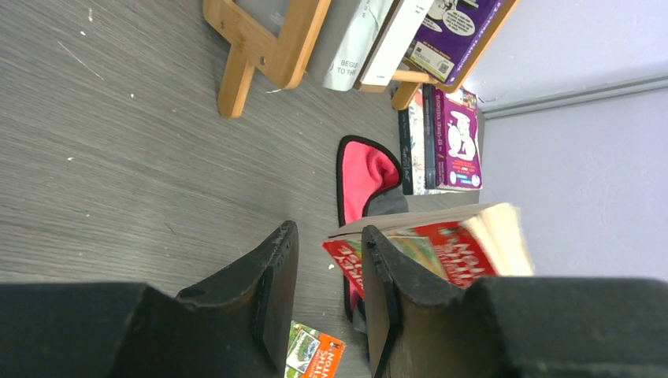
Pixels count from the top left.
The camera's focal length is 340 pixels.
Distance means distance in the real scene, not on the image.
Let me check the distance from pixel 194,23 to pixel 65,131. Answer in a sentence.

A string stretched from pixel 194,23 to pixel 65,131 would measure 16.1 centimeters.

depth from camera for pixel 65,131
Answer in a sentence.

From the viewpoint of this photo, pixel 65,131 is 25.9 centimeters away.

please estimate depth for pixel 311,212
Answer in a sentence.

Seen from the camera, pixel 311,212 lies at a depth of 44.7 centimeters.

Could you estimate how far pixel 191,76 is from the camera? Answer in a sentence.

Pixel 191,76 lies at roughly 33.5 centimeters from the camera.

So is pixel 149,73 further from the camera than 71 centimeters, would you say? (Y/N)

N

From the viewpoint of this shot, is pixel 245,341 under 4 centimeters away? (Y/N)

N

